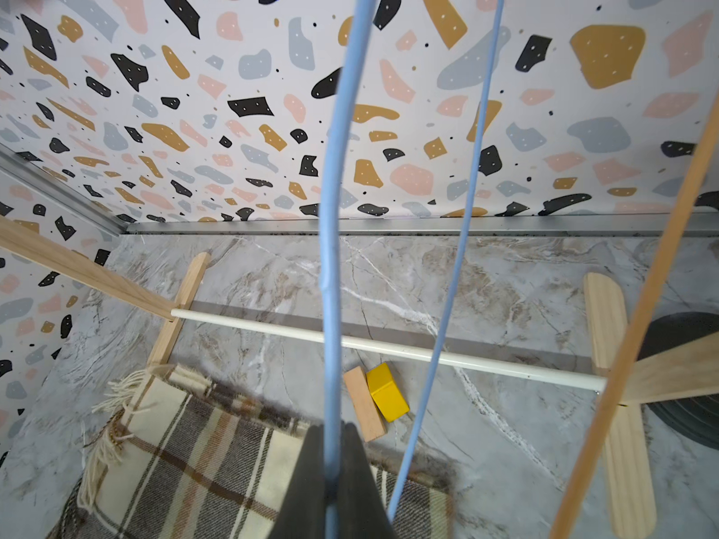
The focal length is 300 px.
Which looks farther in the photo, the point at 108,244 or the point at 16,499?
the point at 108,244

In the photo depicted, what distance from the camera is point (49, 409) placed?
1.621 feet

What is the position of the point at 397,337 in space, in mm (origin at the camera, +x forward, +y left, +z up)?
(390, -46, -80)

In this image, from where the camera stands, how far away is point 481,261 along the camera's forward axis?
1.321ft

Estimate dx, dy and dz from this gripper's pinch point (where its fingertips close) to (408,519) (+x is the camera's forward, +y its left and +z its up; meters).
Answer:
(0.198, -0.053, -0.170)

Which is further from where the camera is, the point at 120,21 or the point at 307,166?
the point at 307,166

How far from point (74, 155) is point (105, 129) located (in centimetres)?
13.1

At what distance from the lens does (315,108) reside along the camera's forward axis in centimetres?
33.9

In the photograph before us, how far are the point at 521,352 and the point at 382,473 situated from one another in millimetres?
192

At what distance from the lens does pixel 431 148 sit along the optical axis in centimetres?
36.1

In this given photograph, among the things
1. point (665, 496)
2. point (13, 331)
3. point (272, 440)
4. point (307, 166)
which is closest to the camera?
point (665, 496)

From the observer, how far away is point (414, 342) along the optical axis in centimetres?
38.2

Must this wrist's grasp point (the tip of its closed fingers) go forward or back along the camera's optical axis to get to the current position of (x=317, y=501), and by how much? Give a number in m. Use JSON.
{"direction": "back", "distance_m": 0.031}

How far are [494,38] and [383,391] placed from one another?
12.73 inches

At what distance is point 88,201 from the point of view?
23.79 inches

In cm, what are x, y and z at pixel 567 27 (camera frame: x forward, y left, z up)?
(24.1, -15.5, 17.0)

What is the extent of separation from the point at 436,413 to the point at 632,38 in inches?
13.56

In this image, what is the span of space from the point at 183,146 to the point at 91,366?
414mm

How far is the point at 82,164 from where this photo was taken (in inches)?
19.52

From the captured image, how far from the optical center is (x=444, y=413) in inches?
13.53

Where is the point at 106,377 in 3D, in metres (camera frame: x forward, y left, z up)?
(0.487, 0.440, -0.176)

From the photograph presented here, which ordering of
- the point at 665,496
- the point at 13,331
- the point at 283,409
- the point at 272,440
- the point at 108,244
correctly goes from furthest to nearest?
the point at 108,244, the point at 13,331, the point at 283,409, the point at 272,440, the point at 665,496

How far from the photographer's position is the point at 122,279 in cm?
39.4

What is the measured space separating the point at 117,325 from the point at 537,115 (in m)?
0.706

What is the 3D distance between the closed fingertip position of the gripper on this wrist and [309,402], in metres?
0.315

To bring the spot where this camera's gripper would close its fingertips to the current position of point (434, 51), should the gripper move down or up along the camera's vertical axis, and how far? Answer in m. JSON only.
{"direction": "up", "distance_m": 0.228}

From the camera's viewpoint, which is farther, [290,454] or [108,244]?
[108,244]
